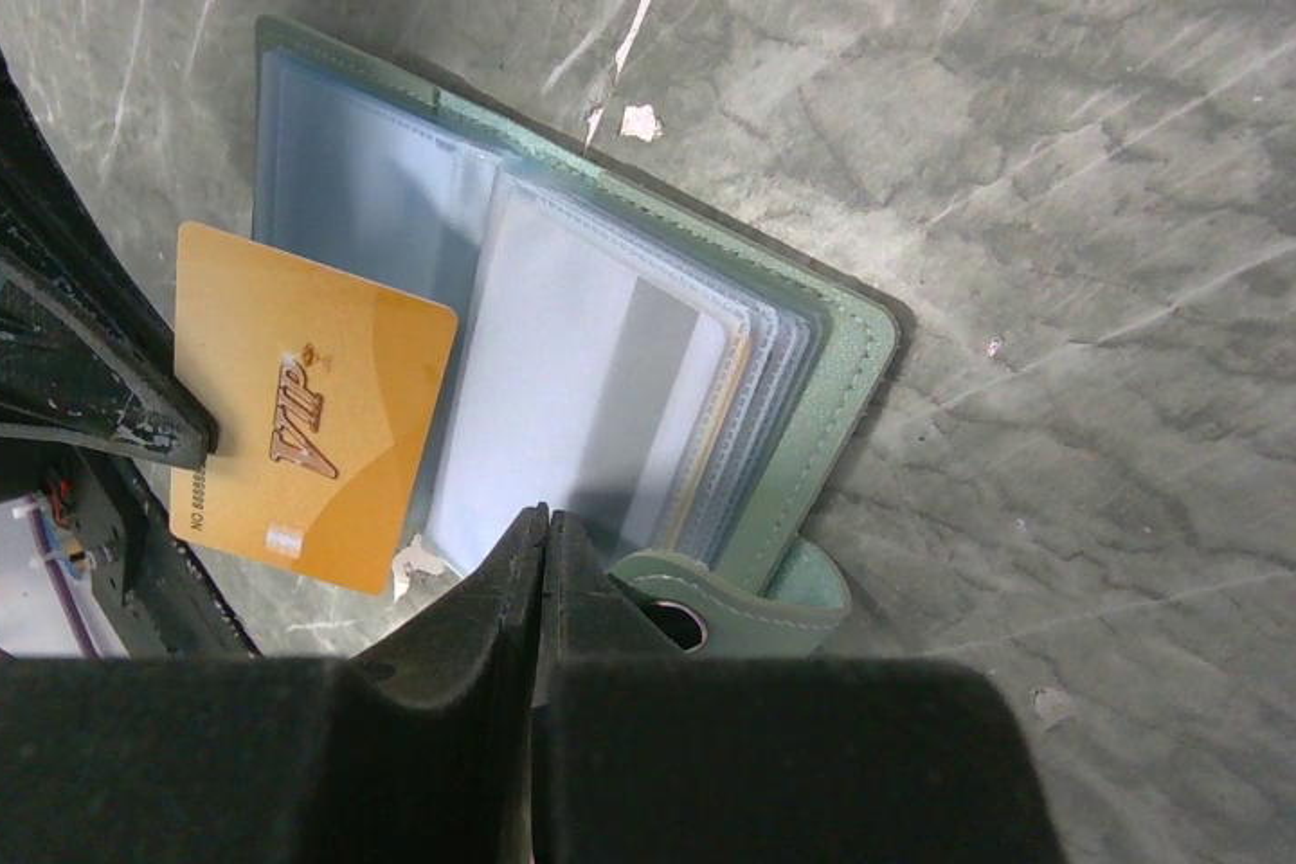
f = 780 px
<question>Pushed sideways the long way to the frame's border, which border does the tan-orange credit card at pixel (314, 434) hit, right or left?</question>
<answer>right</answer>
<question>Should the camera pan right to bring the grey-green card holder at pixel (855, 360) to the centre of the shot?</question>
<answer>yes</answer>
